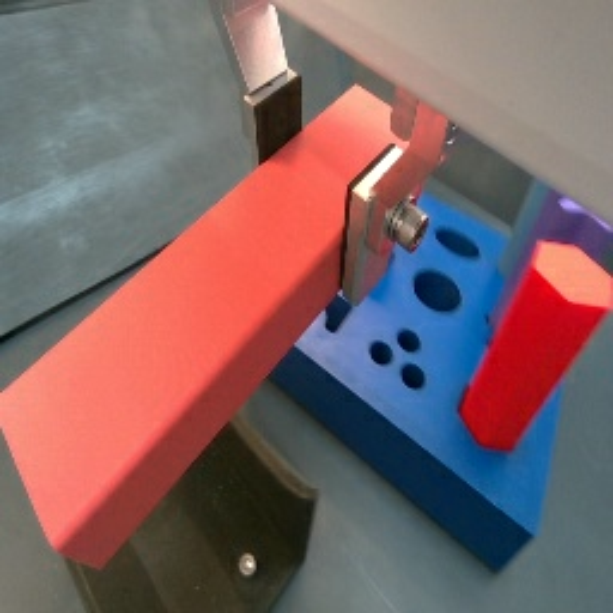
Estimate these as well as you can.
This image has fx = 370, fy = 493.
Seen from the camera, pixel <41, 410> lies at a depth of 0.107 m.
Measured from the camera, pixel <525, 386> is 0.213 m away.
Taking depth into account, pixel <41, 410> and pixel <310, 561> are 0.192 m apart.
Pixel <310, 561> has a depth from the camera of 0.246 m.
